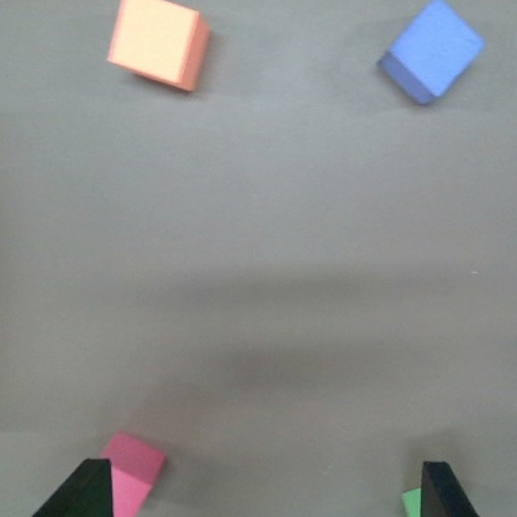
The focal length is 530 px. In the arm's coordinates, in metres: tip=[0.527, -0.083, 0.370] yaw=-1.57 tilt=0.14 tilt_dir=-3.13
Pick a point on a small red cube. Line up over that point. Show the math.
Small red cube: pixel (131, 475)
Where the gripper would land: (290, 250)
Error right in the picture ≈ -0.162 m
Error up in the picture ≈ -0.212 m
Picture right, in the arm's axes = (cos(yaw), sin(yaw)) = (cos(-1.57), sin(-1.57)) = (0.001, -1.000)
Picture up, in the arm's axes = (-sin(yaw), cos(yaw)) = (1.000, 0.001)
Move = error right · picture right + error up · picture up = -0.162 · (0.001, -1.000) + (-0.212) · (1.000, 0.001) = (-0.212, 0.162) m
Goal = tip + move = (0.527, -0.083) + (-0.212, 0.162) = (0.315, 0.079) m
Length of the move = √((-0.212)² + 0.162²) = 0.267 m
Lined up to begin with (within 0.02 m)? 0.267 ≥ 0.02, so no
